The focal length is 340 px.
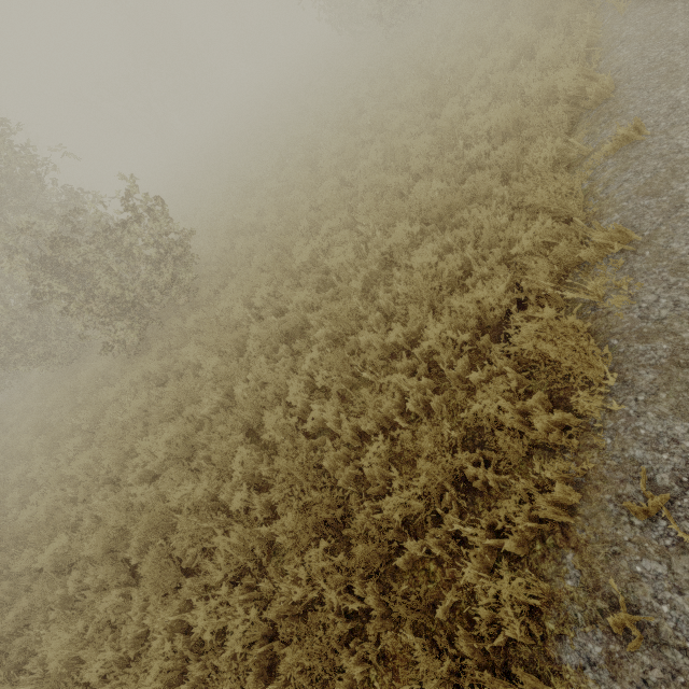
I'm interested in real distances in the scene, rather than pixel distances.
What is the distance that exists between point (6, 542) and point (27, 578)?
4.72ft

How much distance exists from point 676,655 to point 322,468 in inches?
139

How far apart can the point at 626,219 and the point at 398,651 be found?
5.16 m

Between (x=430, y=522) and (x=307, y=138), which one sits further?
(x=307, y=138)

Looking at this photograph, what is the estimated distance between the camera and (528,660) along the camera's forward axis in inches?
105

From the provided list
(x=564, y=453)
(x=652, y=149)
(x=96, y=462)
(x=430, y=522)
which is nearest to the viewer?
(x=564, y=453)

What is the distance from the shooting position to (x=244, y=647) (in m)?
3.69

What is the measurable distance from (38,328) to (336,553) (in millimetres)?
13083

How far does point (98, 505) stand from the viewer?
625 cm

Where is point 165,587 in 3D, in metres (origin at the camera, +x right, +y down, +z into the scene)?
(-2.41, 3.27, 4.64)

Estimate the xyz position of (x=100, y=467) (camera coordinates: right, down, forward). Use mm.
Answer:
(-4863, 2459, 6871)

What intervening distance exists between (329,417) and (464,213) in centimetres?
391

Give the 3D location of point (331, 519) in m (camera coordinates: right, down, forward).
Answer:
(-0.15, 2.01, 3.95)

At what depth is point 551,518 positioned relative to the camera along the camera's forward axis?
2.83m

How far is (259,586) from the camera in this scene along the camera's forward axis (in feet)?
13.9

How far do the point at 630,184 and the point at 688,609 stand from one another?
4392mm

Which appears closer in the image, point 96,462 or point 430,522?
point 430,522

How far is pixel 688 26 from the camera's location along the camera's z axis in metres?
5.38

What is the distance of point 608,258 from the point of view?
3896mm

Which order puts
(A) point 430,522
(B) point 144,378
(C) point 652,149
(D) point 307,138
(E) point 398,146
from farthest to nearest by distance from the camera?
1. (D) point 307,138
2. (B) point 144,378
3. (E) point 398,146
4. (C) point 652,149
5. (A) point 430,522

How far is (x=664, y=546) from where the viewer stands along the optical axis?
2328 mm

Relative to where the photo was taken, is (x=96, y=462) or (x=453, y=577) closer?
(x=453, y=577)

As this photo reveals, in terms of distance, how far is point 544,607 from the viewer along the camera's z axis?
9.01ft
